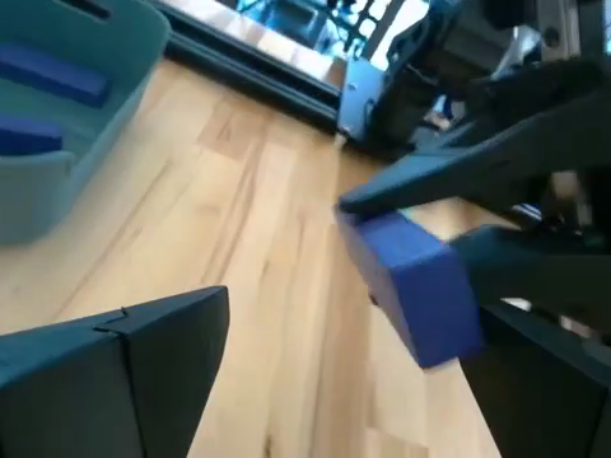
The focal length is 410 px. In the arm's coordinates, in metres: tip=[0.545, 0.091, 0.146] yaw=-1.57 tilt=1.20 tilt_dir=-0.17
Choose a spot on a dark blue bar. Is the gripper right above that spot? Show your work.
Dark blue bar: at (411, 286)
Where the gripper would land: (338, 305)
Offset right in the picture ≈ 0.004 m
Offset up in the picture ≈ -0.011 m (measured parallel to the ground, though from here the point appears above the landing spot)
Picture right, in the arm's axes = (cos(yaw), sin(yaw)) = (cos(-1.57), sin(-1.57)) = (0.001, -1.000)
Picture up, in the arm's axes = (-sin(yaw), cos(yaw)) = (1.000, 0.001)
Move = offset right · picture right + offset up · picture up = 0.004 · (0.001, -1.000) + (-0.011) · (1.000, 0.001) = (-0.011, -0.004) m
New position = tip + move = (0.545, 0.091) + (-0.011, -0.004) = (0.534, 0.087) m
Distance to move = √((-0.011)² + (-0.004)²) = 0.012 m
Lined up (within 0.02 m)? 0.012 < 0.02, so yes
